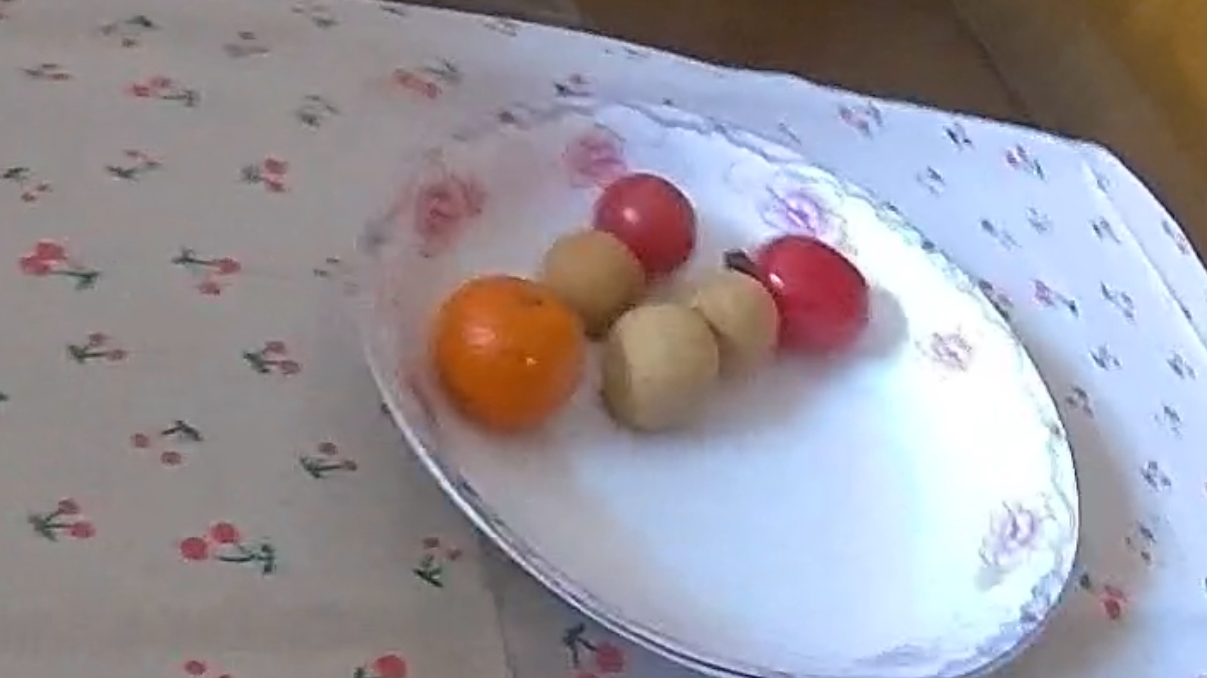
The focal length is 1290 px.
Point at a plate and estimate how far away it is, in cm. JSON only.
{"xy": [866, 522], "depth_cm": 31.2}
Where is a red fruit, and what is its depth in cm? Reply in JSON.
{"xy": [646, 211], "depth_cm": 32.2}
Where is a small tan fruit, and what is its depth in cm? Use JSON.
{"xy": [656, 352], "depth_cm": 29.3}
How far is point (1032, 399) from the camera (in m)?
0.320
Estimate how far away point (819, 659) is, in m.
0.272
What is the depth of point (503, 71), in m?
0.384
